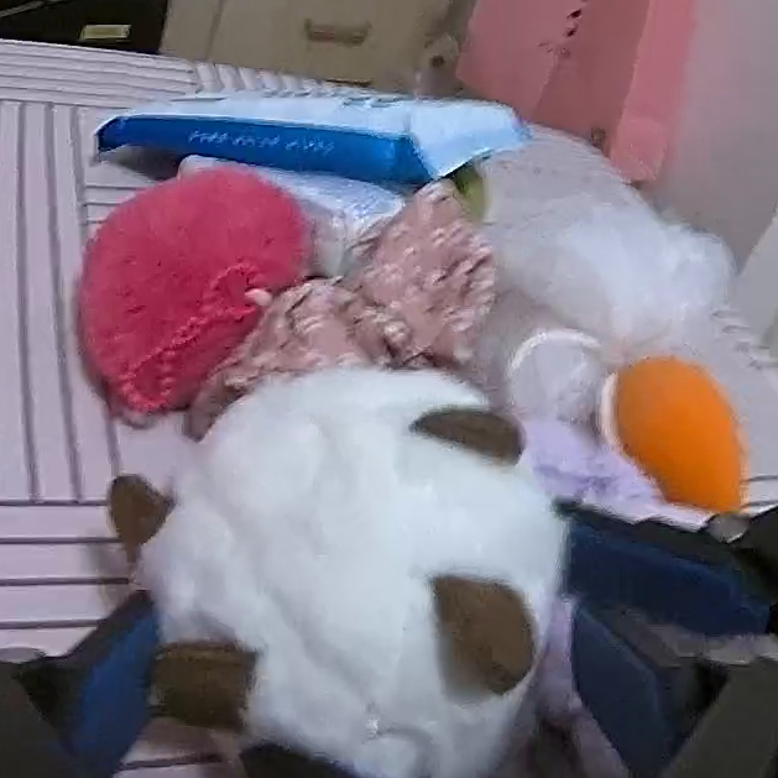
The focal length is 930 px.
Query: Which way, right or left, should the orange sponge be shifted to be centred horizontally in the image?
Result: left
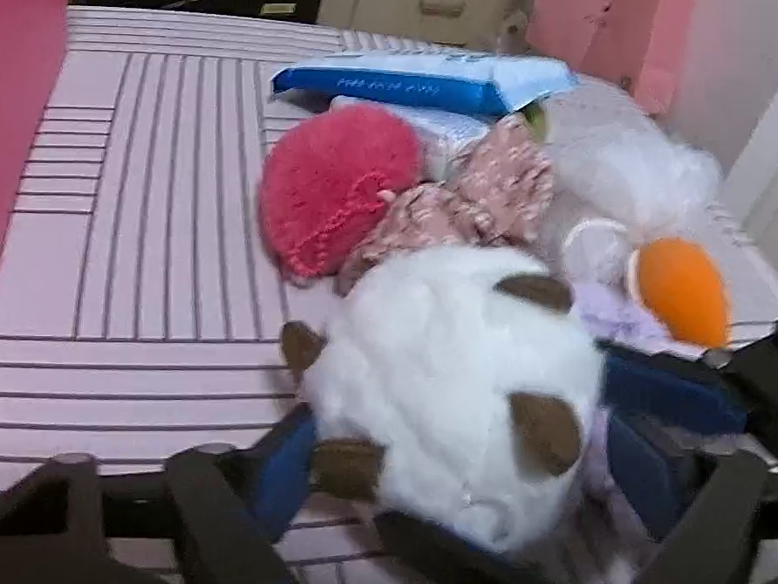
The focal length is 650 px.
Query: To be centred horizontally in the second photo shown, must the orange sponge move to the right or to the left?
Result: left
